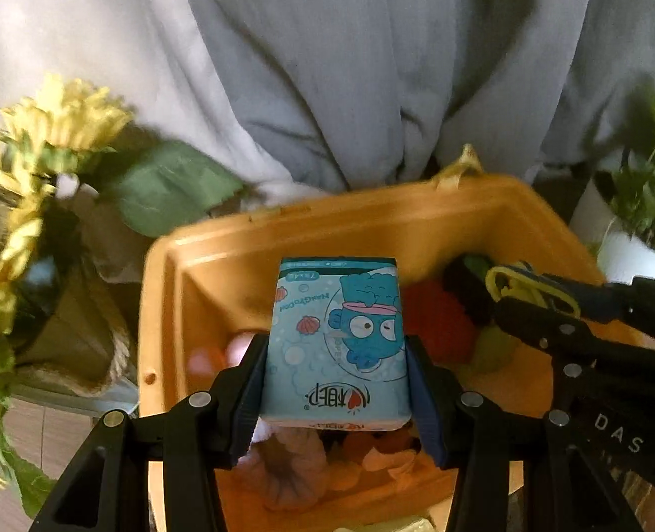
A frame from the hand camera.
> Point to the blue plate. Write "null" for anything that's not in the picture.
null
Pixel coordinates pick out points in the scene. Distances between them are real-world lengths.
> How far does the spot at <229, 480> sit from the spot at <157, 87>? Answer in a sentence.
A string stretched from the spot at <157, 87> to the spot at <229, 480> would measure 0.26 metres.
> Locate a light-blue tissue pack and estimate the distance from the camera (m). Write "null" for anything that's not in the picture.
<336, 341>, 0.11 metres
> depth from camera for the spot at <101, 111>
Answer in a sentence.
From the lens, the spot at <101, 111> is about 0.12 metres away.
